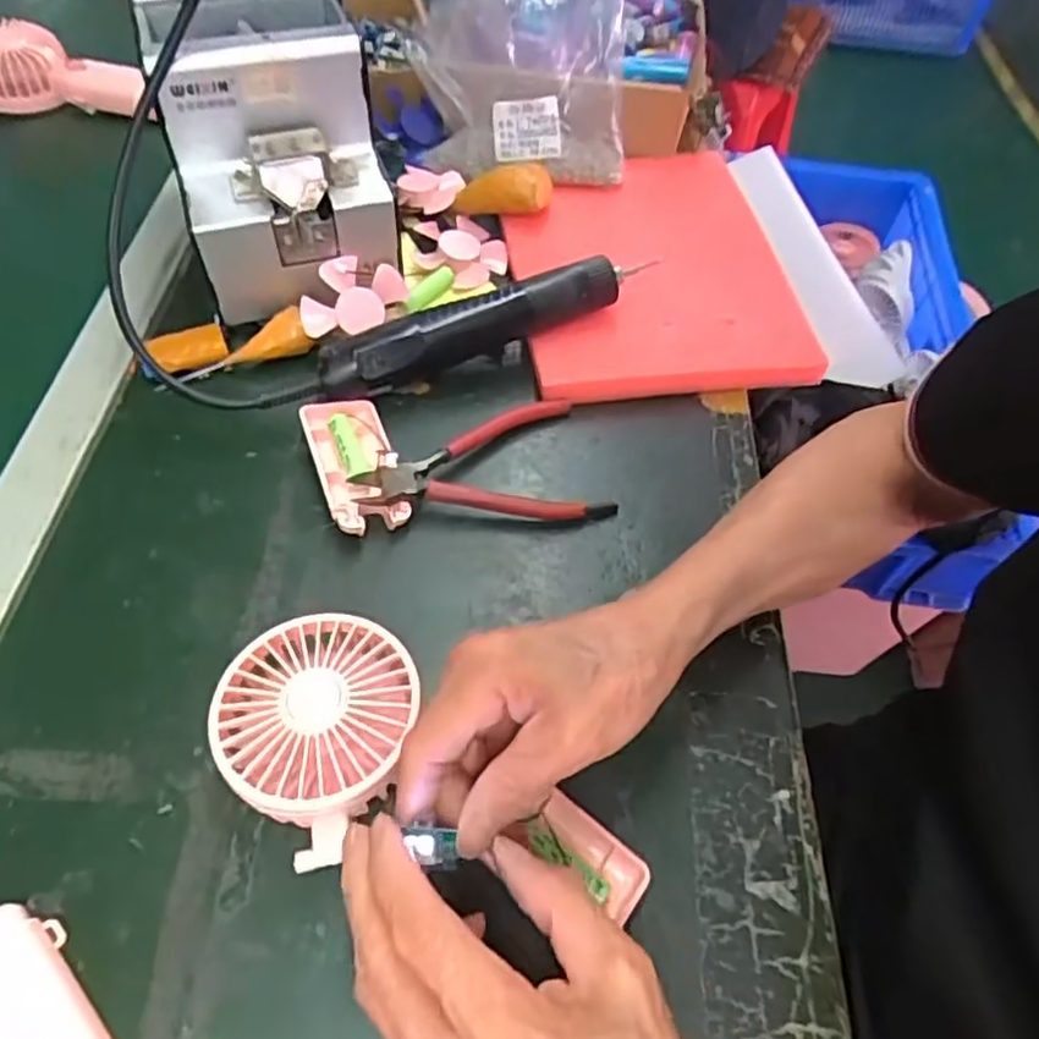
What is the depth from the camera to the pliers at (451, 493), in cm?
44.6
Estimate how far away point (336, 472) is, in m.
0.43
